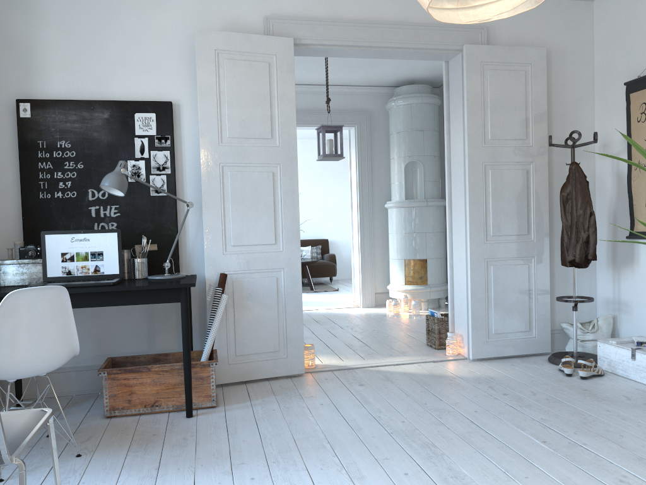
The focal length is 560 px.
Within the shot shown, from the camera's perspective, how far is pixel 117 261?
3.36 m

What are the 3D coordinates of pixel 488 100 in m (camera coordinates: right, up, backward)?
(1.23, 1.13, -4.15)

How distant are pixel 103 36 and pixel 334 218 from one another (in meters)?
7.77

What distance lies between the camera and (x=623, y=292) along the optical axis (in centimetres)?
421

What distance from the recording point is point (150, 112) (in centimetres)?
368

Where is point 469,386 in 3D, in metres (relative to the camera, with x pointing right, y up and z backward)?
(0.93, -0.85, -3.56)

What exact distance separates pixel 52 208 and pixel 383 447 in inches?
99.4

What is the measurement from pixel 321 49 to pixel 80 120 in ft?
5.62

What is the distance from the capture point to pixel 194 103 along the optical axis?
3792mm

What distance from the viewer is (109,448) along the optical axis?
273 centimetres

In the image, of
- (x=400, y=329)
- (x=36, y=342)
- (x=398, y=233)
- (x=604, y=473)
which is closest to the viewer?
(x=604, y=473)

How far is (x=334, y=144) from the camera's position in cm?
539

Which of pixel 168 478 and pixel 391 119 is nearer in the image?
pixel 168 478

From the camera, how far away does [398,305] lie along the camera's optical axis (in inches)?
256

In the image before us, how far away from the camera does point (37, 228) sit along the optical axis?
3.56m

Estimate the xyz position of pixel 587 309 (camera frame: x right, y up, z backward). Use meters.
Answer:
(2.12, -0.45, -4.48)

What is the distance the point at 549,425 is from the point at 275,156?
2.34 meters

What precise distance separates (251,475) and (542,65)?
3.58 m

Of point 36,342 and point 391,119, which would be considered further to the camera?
point 391,119

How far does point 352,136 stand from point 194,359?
444 centimetres

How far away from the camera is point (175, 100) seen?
12.4ft

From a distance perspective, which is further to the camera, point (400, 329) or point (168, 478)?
point (400, 329)

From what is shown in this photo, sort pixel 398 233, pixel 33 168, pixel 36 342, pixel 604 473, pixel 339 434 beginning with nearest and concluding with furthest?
1. pixel 604 473
2. pixel 36 342
3. pixel 339 434
4. pixel 33 168
5. pixel 398 233
